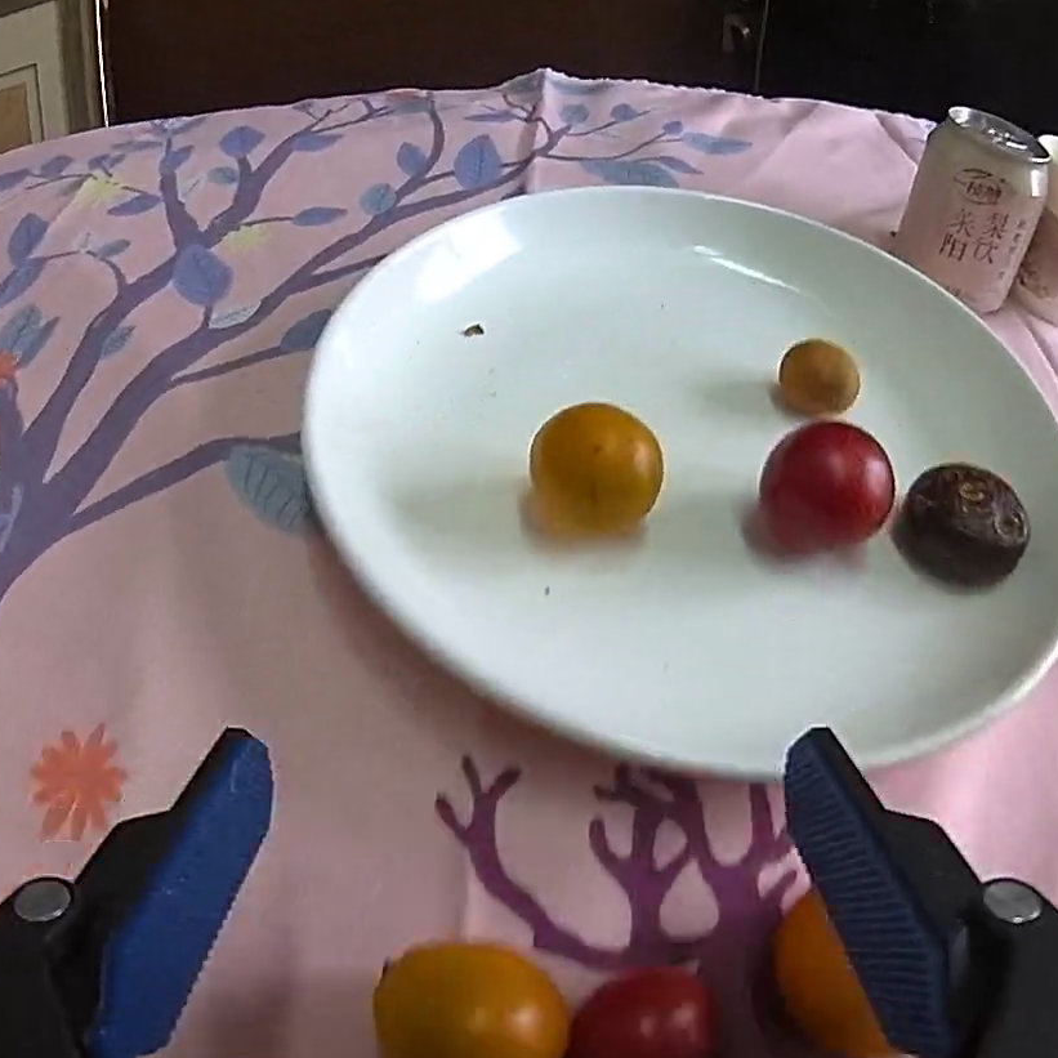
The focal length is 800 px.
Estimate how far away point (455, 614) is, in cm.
20.7
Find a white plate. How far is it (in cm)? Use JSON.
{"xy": [668, 669], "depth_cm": 20.6}
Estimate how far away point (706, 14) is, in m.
0.881
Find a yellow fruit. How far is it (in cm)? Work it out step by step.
Location: (597, 469)
Endpoints: (595, 403), (595, 540)
Size in the image = 540 - 403 = 137 px
Actual size ≈ 3.9 cm
Distance = focal length × actual size / size in the image = 800 × 3.9 / 137 = 22.8 cm
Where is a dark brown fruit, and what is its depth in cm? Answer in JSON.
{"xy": [964, 523], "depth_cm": 21.3}
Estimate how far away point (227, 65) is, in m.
0.859
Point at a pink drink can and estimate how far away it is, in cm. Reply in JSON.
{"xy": [977, 211], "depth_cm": 29.6}
